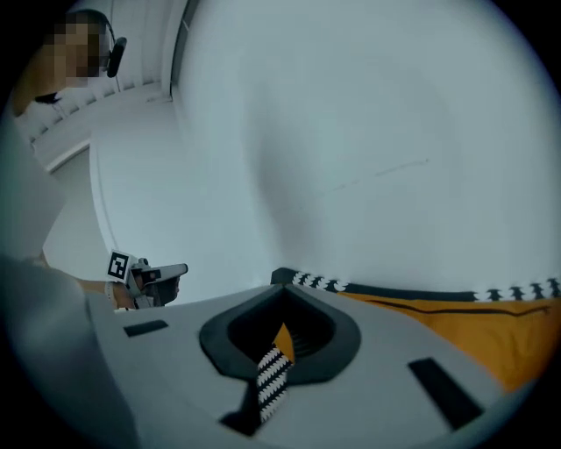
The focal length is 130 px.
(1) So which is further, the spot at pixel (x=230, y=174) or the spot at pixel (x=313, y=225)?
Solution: the spot at pixel (x=230, y=174)
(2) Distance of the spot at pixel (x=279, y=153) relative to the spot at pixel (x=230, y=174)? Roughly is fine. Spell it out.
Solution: thirty-nine centimetres
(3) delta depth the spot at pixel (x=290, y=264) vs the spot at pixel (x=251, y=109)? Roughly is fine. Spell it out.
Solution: twenty-three centimetres
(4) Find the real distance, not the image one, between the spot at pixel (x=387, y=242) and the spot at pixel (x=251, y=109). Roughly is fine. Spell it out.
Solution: fifty-seven centimetres
